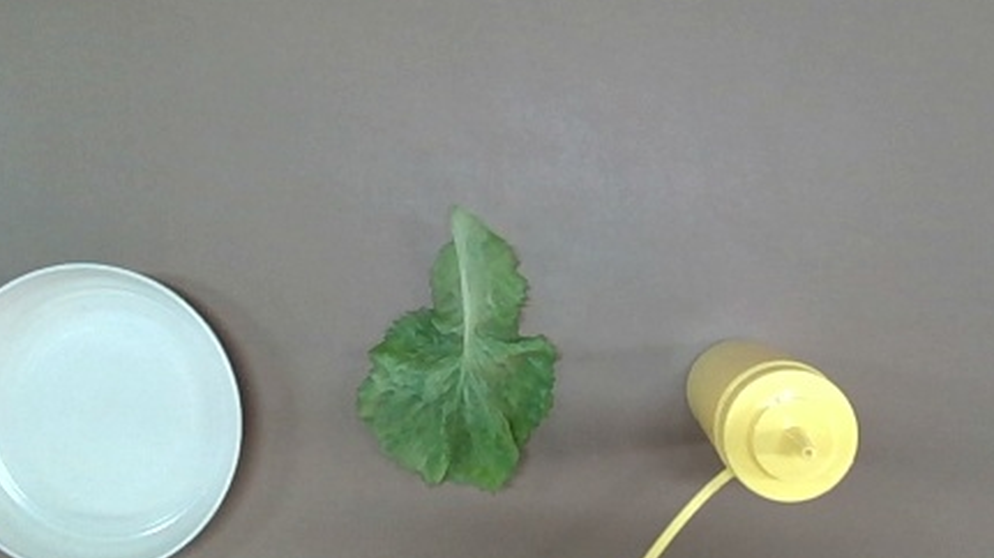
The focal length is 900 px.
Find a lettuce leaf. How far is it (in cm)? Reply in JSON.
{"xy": [460, 379], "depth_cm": 55.6}
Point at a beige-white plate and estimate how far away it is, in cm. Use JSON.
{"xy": [84, 416], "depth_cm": 57.3}
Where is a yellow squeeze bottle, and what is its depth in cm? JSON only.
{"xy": [778, 425], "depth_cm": 39.9}
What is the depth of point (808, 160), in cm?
56.1
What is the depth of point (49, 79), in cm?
57.4
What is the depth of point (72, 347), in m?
0.57
